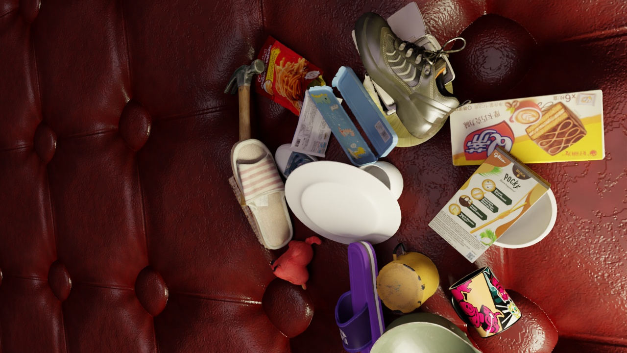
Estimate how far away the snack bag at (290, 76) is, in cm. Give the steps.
Opposite edges: (263, 44), (325, 85)
Physical span across the view: about 16.8 cm
Apparent span = sqrt((325 - 263)^2 + (85 - 44)^2) = 74 px
Focal length: about 450 px
Distance = focal length * physical span / apparent span = 450 * 16.8 / 74 = 102.2 cm
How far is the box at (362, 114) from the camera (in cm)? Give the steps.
Opposite edges: (334, 77), (385, 156)
Physical span across the view: about 18.5 cm
Apparent span = sqrt((385 - 334)^2 + (156 - 77)^2) = 94 px
Distance = focal length * physical span / apparent span = 450 * 18.5 / 94 = 88.6 cm
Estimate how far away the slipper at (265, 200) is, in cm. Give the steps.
Opposite edges: (239, 141), (282, 247)
Physical span across the view: about 25.6 cm
Apparent span = sqrt((282 - 239)^2 + (247 - 141)^2) = 114 px
Distance = focal length * physical span / apparent span = 450 * 25.6 / 114 = 101.1 cm
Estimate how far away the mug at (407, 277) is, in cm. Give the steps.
Opposite edges: (425, 255), (389, 309)
Physical span across the view: about 12.6 cm
Apparent span = sqrt((425 - 389)^2 + (309 - 255)^2) = 65 px
Distance = focal length * physical span / apparent span = 450 * 12.6 / 65 = 87.2 cm
